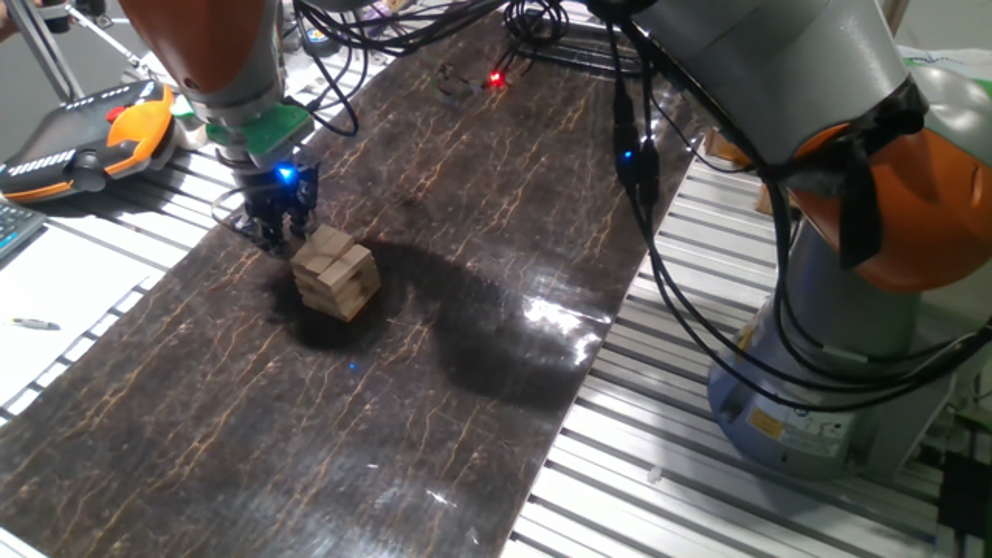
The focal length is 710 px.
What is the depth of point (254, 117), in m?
0.755
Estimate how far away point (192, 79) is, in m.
0.695
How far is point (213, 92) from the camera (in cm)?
70.9
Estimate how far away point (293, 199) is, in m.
0.901
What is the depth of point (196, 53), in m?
0.663
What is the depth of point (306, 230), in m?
0.964
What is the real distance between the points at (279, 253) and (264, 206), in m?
0.089
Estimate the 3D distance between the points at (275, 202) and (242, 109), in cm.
16.6
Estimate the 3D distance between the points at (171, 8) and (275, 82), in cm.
14.0
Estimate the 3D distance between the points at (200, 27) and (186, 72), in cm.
6.4
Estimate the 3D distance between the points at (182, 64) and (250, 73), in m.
0.062
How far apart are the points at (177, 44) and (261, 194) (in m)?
0.222
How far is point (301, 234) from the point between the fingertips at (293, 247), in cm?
2.1
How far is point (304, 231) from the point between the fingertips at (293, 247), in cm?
2.9
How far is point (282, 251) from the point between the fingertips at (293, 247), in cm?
3.0
